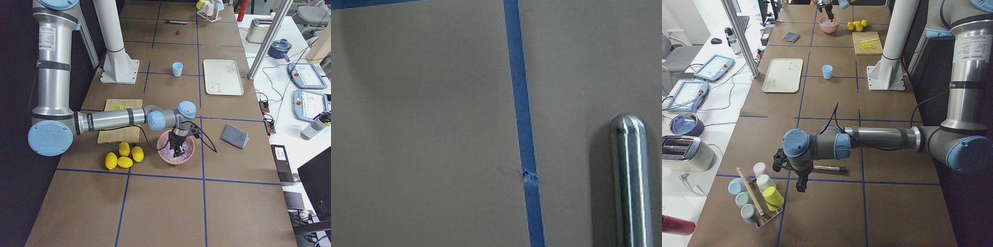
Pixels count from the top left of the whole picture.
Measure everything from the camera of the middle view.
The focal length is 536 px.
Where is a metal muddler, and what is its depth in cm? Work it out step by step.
Pixel: (634, 222)
Edge pixels: (618, 227), (653, 224)
Apparent size = √((653 − 618)² + (227 − 224)²) = 35 px
Real size ≈ 2.2 cm
Distance from the camera = focal length × real size ÷ apparent size = 536 × 2.2 ÷ 35 = 33.7 cm
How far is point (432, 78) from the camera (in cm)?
36.4
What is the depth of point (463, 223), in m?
0.365
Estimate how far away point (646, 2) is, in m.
0.367
